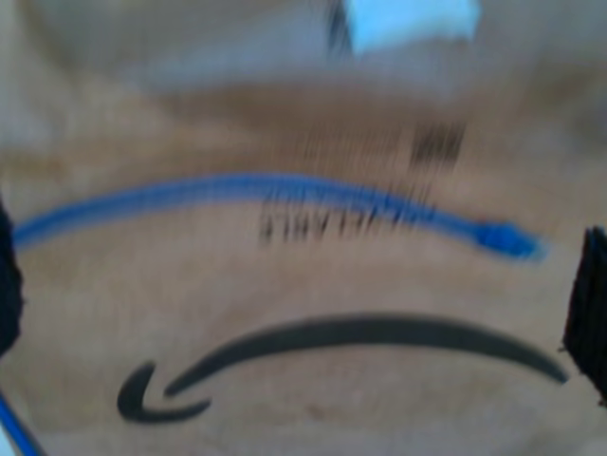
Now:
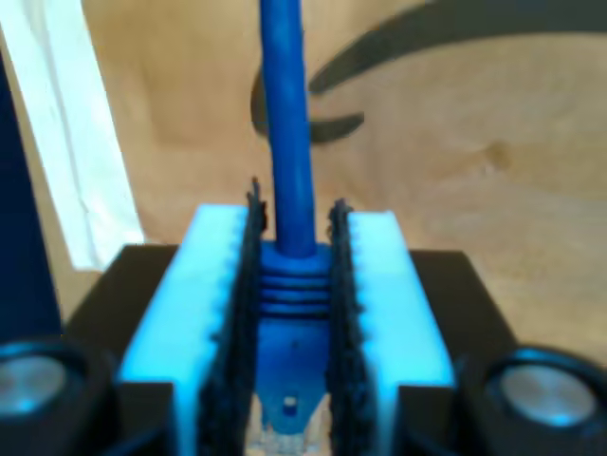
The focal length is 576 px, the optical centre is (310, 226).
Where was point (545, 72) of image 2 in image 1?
[338, 362]
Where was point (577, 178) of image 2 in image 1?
[369, 418]
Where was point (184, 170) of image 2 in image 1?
out of view
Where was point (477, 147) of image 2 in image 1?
[298, 408]
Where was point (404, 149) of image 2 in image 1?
[245, 417]
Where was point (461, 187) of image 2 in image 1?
[291, 433]
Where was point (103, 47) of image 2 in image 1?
out of view
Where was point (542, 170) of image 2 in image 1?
[345, 417]
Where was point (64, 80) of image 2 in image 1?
out of view
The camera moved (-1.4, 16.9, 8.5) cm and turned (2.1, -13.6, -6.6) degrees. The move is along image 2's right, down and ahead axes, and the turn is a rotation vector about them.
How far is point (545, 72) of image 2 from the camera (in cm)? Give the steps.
Same point in image 1: (338, 362)
Lens distortion: small
With the camera's turn undone = (338, 362) rotated by (-2.1, 13.6, 6.6) degrees = (462, 401)
Disparity in y = 401 - 72 = 329 px
Pixels from centre = 401 - 226 = 175 px
Depth = (focal length * move down - pixels from centre * move ahead) / disparity = (576 * 16.9 - 175 * 8.5) / 329 = (9734.4 - 1487.5) / 329 = 8246.9 / 329 = 25.1 cm
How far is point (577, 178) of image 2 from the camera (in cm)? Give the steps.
Same point in image 1: (369, 418)
Lens distortion: small
With the camera's turn undone = (369, 418) rotated by (-2.1, 13.6, 6.6) degrees = (489, 466)
Disparity in y = 466 - 178 = 288 px
Pixels from centre = 466 - 226 = 240 px
Depth = (focal length * move down - pixels from centre * move ahead) / disparity = (576 * 16.9 - 240 * 8.5) / 288 = (9734.4 - 2040) / 288 = 7694.4 / 288 = 26.7 cm
